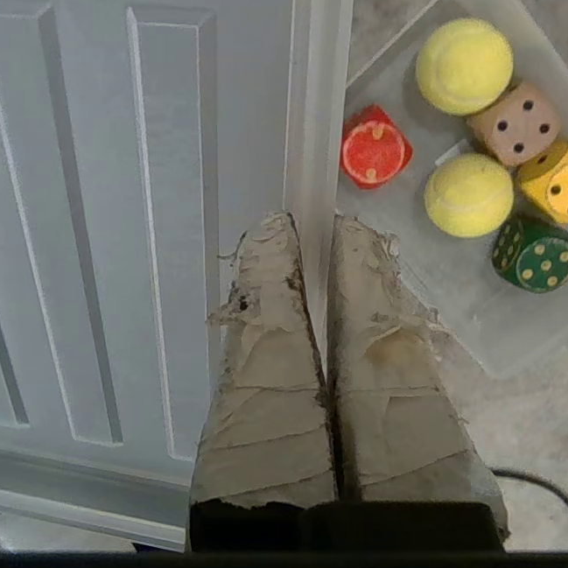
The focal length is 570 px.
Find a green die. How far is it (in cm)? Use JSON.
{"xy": [535, 254], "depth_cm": 44.3}
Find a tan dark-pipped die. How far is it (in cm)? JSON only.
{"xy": [515, 122], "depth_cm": 40.5}
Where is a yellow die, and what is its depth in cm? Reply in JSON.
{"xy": [566, 181], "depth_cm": 41.9}
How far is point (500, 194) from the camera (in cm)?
42.1
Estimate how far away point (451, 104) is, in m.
0.40
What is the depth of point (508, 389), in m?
0.55
